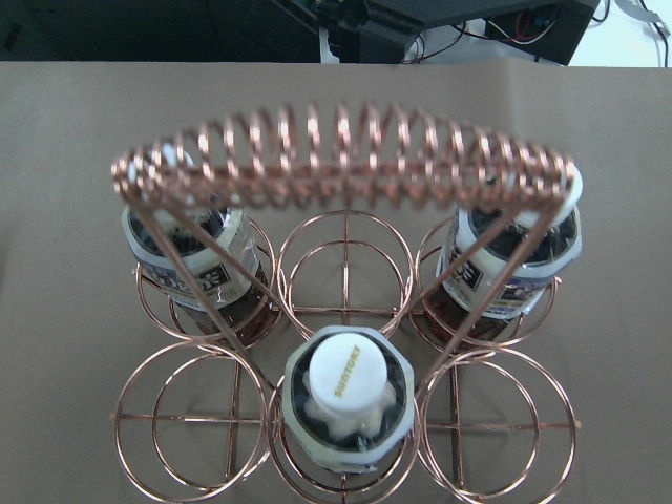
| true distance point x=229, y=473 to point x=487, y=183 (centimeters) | 29.2 |
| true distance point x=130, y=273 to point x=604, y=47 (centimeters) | 61.3 |
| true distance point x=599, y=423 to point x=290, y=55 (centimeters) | 47.0 |
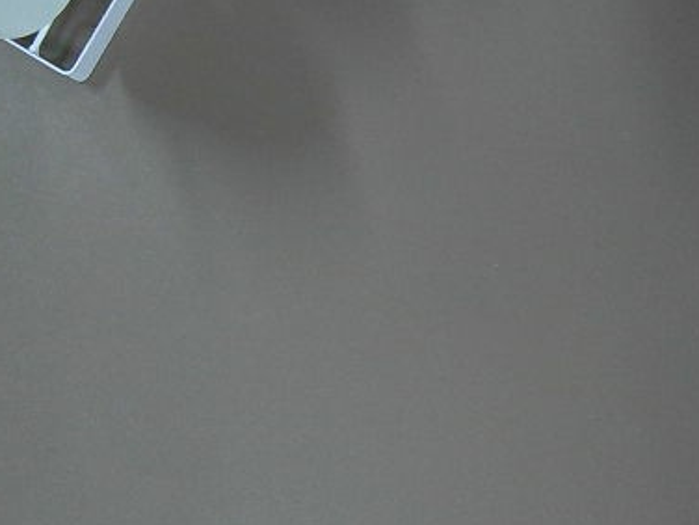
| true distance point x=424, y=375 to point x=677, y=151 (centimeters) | 15.7 |
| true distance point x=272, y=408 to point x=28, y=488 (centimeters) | 12.8 |
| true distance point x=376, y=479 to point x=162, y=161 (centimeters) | 18.6 |
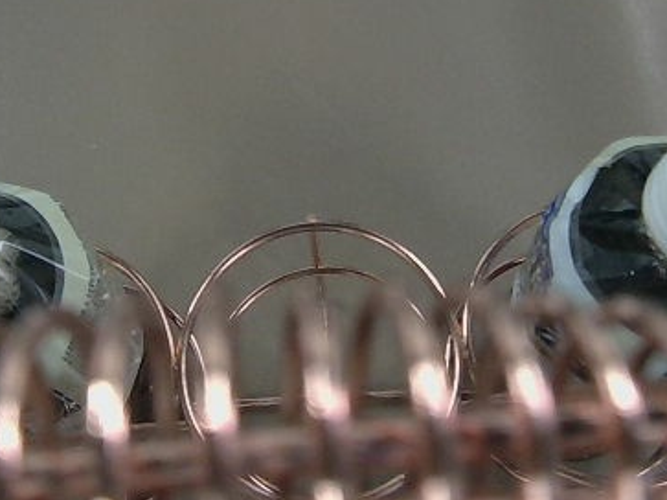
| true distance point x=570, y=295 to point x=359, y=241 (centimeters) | 18.8 |
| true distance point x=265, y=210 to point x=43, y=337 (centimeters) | 20.7 |
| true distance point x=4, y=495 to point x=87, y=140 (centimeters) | 29.8 |
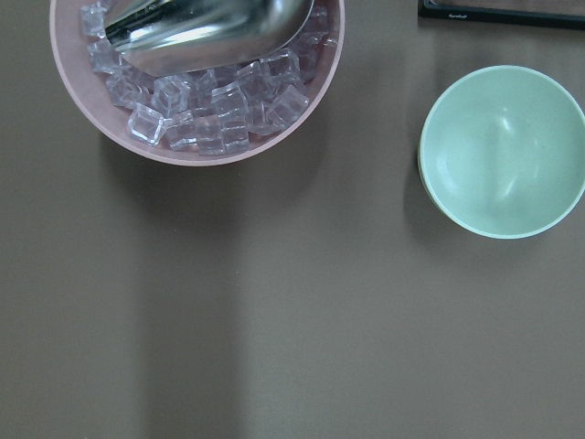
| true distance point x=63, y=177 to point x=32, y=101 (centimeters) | 7.5 |
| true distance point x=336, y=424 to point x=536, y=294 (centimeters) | 21.9 |
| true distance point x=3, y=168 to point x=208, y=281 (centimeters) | 21.3 |
